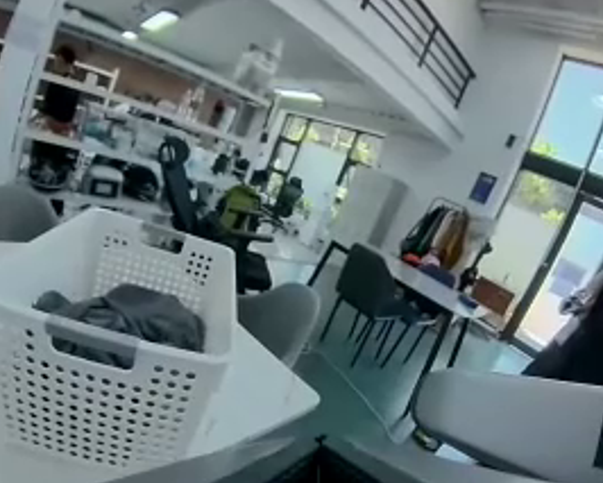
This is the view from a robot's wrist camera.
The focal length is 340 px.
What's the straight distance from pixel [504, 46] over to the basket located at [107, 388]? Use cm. The direct distance between pixel [504, 46] and the basket located at [107, 388] works out to 658.9 centimeters.
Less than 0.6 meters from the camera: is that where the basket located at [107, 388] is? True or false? true
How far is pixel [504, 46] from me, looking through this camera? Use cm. The distance from the camera to pixel [504, 46] is 473.9 centimeters.
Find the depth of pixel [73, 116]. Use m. Pixel [73, 116] is at a depth of 2.590 meters.
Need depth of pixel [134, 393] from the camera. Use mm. From the lens, pixel [134, 393] is about 305 millimeters away.
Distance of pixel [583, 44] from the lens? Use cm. Pixel [583, 44] has a depth from the camera of 392.5 centimeters.
